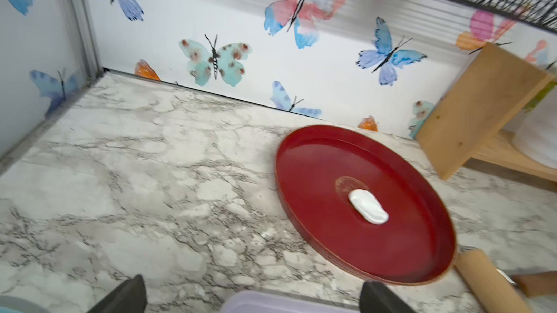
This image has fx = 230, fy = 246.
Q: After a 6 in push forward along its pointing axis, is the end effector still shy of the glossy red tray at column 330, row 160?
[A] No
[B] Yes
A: B
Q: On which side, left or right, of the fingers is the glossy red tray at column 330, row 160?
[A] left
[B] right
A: B
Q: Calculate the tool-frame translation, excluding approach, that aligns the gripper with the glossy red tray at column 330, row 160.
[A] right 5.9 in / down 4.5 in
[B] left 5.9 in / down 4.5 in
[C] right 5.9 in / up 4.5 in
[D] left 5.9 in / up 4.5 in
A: A
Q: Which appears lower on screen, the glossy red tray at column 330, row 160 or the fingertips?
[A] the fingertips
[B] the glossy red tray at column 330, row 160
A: A
